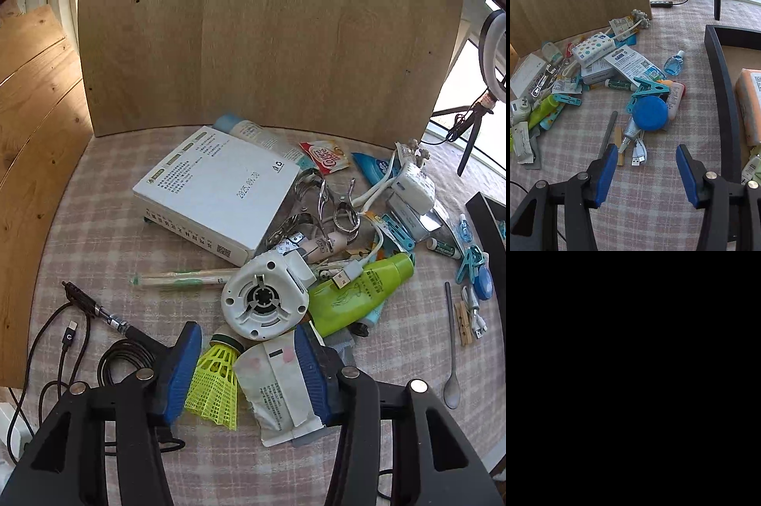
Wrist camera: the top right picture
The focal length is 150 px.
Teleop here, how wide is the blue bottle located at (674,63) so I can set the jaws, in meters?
~0.030 m
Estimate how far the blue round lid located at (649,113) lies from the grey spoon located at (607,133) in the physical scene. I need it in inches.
~3.5 in
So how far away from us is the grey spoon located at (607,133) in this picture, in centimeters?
~24.1 cm
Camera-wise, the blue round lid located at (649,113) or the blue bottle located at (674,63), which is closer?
The blue round lid
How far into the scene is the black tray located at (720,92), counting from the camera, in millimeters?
~204 mm
